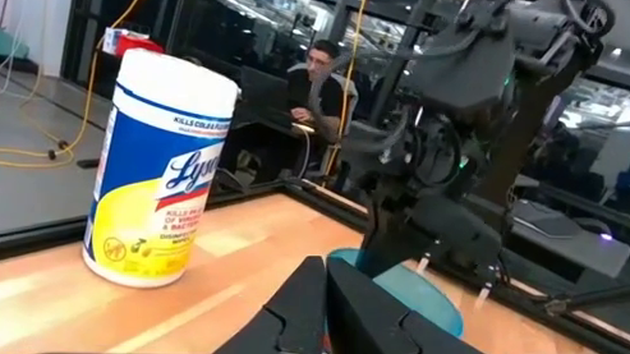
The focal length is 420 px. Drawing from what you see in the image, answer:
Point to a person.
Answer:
(318, 70)

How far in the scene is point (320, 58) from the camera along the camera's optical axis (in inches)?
112.26

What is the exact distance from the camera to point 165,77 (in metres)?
0.337

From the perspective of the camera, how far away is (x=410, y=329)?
0.220 feet

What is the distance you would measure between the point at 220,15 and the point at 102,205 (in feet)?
12.264

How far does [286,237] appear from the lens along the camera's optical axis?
64.3 centimetres

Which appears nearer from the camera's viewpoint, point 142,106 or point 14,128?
point 142,106

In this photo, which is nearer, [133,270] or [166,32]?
[133,270]

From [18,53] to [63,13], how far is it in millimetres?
586

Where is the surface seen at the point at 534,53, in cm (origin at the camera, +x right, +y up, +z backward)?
(17.4, 9.8, -34.8)

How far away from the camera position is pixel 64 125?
3.165 meters

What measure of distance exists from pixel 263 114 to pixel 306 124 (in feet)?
0.850

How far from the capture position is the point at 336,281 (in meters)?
0.088

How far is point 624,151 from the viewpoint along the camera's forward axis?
10.126ft

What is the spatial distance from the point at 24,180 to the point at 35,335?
2354 mm

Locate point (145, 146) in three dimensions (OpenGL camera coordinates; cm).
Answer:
(-14.5, 2.6, -34.3)

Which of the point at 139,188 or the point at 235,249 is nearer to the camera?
the point at 139,188

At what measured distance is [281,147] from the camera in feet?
8.639
